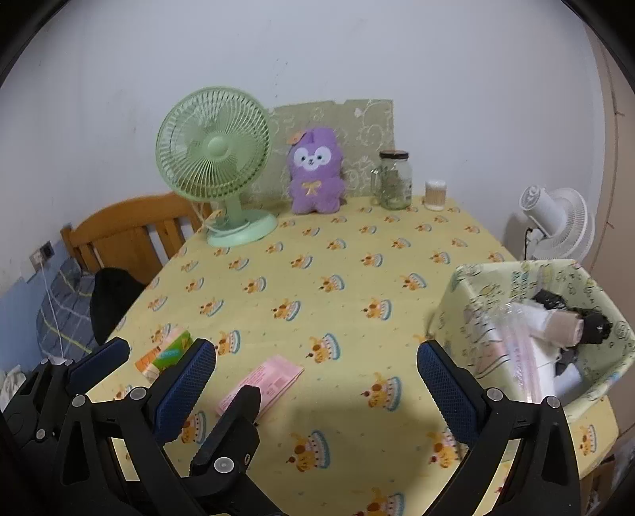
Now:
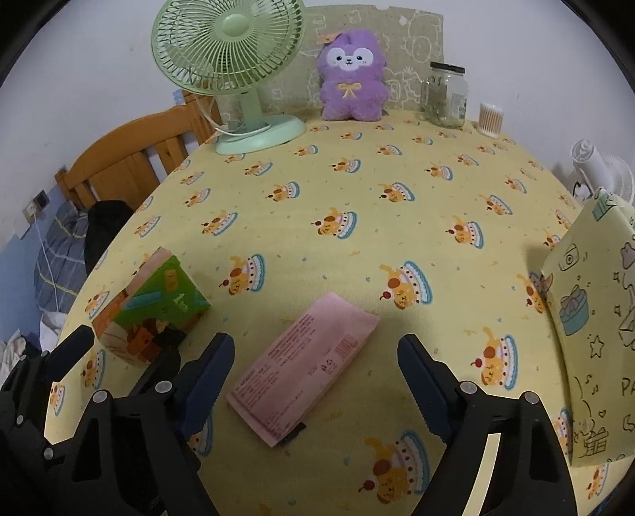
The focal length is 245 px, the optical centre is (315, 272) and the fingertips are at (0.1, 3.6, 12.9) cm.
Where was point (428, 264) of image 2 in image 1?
[342, 335]
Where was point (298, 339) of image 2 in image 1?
[255, 378]
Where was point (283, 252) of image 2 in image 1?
[251, 329]
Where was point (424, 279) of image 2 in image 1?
[337, 344]
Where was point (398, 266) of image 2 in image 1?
[321, 337]
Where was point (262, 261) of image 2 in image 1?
[239, 334]
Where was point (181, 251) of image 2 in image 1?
[186, 325]
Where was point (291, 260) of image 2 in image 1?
[256, 334]
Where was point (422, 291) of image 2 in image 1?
[334, 351]
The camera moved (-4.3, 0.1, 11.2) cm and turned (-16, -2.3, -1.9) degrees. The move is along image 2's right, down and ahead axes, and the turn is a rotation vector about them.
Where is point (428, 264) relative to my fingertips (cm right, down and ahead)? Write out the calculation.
Same point in image 1: (342, 335)
Lens distortion: too large to triangulate
Estimated depth ≈ 16.6 cm
Right of the camera ≈ 8.3 cm
Down from the camera ≈ -0.5 cm
From the fingertips = (right, down, depth) - fingertips = (8.3, -0.5, 16.6) - (0.1, 3.6, 12.9) = (8.2, -4.1, 3.7) cm
Between the fingers? no
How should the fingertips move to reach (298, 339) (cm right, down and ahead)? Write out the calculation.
Same point in image 1: (255, 378)
Lens distortion: too large to triangulate
Estimated depth ≈ 13.2 cm
Right of the camera = (x - centre x) · depth / focal length = (298 - 315) · 13.2 / 245 = -0.9 cm
Down from the camera = (y - centre y) · depth / focal length = (339 - 272) · 13.2 / 245 = 3.6 cm
From the fingertips = (right, down, depth) - fingertips = (-0.9, 3.6, 13.2) - (0.1, 3.6, 12.9) = (-1.0, 0.0, 0.3) cm
Between the fingers? yes
